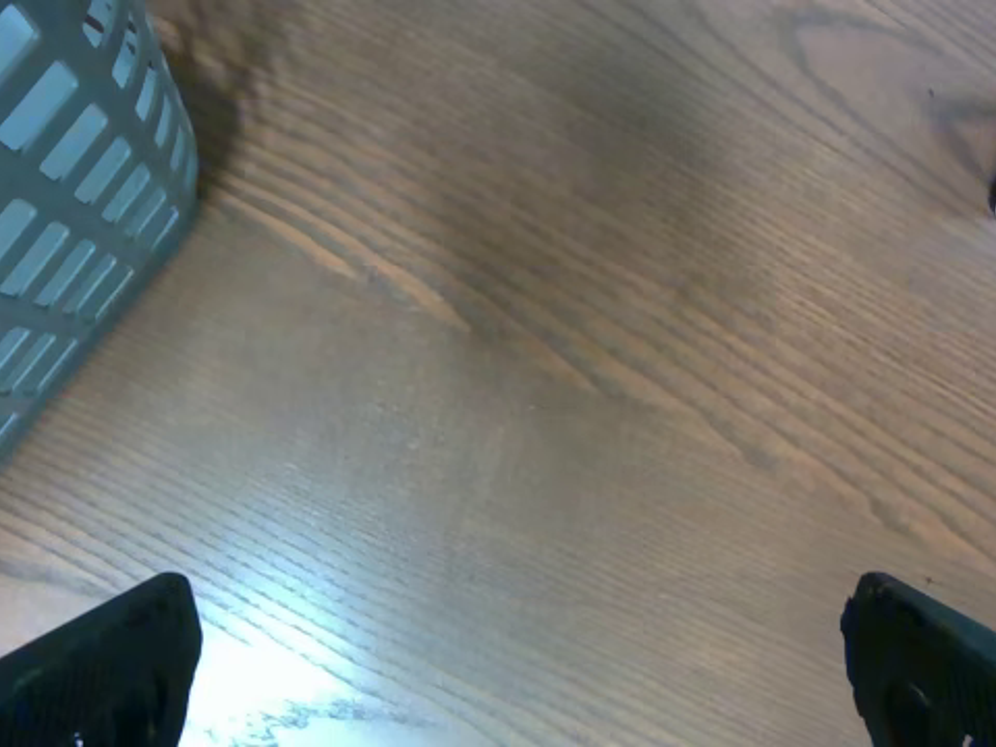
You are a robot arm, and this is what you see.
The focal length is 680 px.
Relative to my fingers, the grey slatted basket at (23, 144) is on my left.
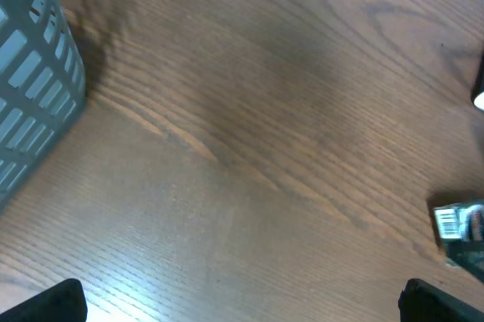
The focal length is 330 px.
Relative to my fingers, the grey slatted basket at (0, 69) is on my left.
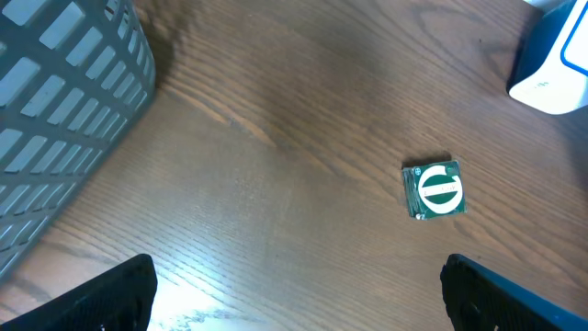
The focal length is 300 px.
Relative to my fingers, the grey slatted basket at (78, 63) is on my left.
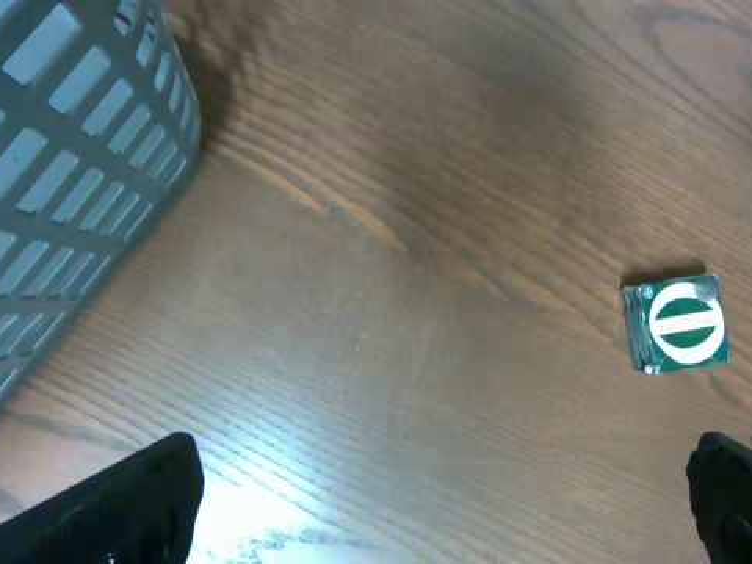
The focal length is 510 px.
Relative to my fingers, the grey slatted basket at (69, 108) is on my left.
